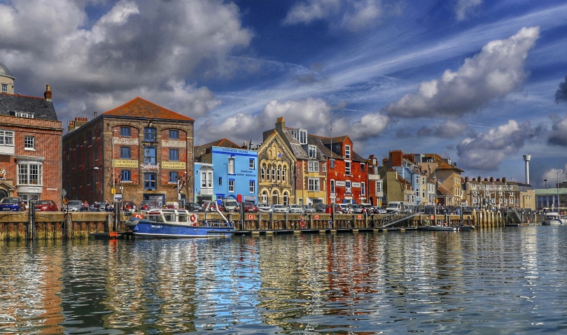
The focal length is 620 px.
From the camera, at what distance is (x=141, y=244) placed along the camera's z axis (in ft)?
153

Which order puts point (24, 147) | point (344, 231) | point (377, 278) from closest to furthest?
point (377, 278), point (24, 147), point (344, 231)

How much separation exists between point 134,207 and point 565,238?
1791 inches

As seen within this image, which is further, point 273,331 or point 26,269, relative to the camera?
point 26,269

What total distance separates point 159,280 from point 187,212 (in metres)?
35.4

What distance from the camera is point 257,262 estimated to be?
31.1 metres

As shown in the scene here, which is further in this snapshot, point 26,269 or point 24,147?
point 24,147

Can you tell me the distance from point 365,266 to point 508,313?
13126 millimetres

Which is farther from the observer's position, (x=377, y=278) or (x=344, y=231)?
(x=344, y=231)

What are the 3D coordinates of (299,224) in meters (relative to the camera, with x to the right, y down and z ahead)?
(1.78, 6.53, 70.34)

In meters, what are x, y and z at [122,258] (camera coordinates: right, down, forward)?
(-8.82, 4.98, 33.52)

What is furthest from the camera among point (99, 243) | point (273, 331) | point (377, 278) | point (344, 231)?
point (344, 231)

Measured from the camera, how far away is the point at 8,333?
13.3m

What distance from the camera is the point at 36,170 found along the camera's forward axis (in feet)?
213

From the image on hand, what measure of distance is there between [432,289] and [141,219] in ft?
123

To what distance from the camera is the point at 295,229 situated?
6757 centimetres

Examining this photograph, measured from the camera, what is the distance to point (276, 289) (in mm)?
20467

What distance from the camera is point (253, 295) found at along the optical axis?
62.2ft

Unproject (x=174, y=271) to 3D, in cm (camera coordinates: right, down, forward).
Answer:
(-472, 449, 2665)

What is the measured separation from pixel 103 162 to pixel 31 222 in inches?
827

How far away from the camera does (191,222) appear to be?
188ft

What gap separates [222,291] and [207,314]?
14.2ft

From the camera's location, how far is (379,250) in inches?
1614
